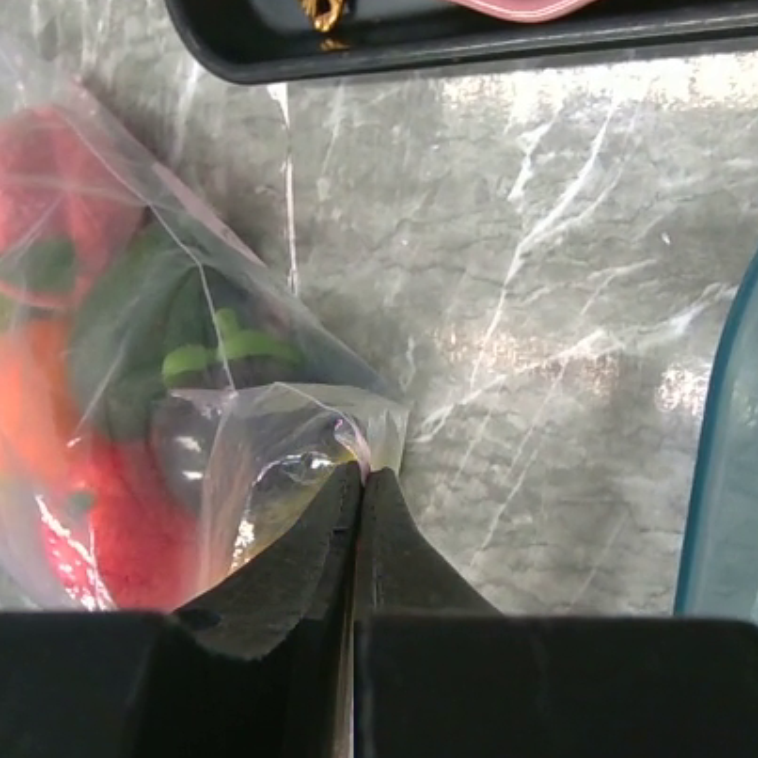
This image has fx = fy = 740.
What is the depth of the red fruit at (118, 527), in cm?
28.8
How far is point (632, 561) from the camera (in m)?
0.216
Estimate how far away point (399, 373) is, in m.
0.252
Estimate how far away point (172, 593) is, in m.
0.271
